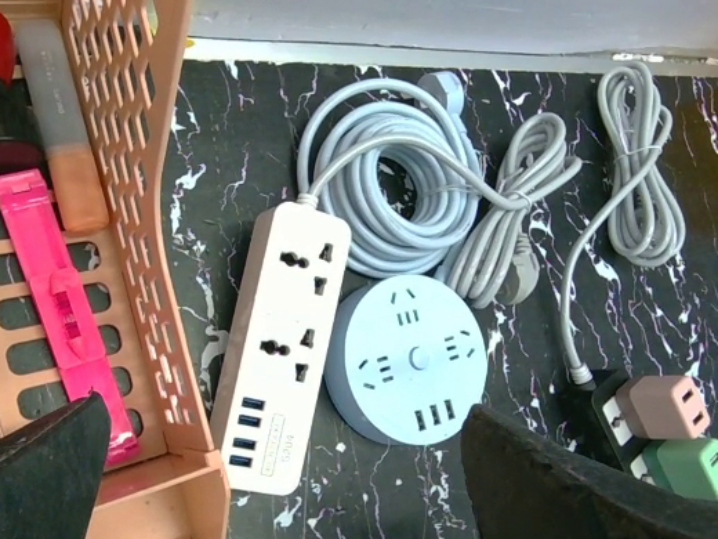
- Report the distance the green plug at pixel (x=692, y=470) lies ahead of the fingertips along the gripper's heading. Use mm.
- 110 mm ahead.
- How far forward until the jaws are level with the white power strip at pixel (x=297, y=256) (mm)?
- The white power strip at pixel (x=297, y=256) is 164 mm ahead.
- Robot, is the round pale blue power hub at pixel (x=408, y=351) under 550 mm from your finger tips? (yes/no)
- yes
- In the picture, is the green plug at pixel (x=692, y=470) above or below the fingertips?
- The green plug at pixel (x=692, y=470) appears below the fingertips in the picture.
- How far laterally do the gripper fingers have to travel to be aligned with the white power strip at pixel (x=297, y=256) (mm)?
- Probably 7 mm right.
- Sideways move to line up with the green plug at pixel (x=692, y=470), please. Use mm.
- 283 mm right.
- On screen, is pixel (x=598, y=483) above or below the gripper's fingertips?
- Pixel (x=598, y=483) appears below the gripper's fingertips in the photo.
